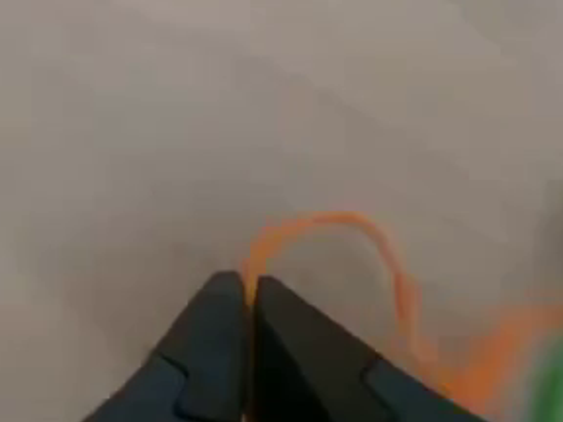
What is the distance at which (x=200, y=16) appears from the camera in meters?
0.121

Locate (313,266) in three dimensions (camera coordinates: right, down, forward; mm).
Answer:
(6, 10, 122)

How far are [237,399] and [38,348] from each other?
0.203 ft

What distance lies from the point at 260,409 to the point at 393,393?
0.028 metres

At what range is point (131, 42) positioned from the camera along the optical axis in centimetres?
11.8

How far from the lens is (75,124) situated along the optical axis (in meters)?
0.116

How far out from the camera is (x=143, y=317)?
116 millimetres

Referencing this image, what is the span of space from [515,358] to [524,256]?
0.019 metres

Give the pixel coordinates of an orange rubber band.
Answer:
[346, 258]

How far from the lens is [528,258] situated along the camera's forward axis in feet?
0.422

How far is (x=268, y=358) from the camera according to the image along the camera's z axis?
0.086m

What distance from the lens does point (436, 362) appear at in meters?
0.125

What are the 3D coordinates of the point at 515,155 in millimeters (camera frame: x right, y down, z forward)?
(44, -11, 129)

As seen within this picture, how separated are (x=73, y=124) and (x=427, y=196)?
69 mm

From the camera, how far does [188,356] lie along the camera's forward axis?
7.4cm
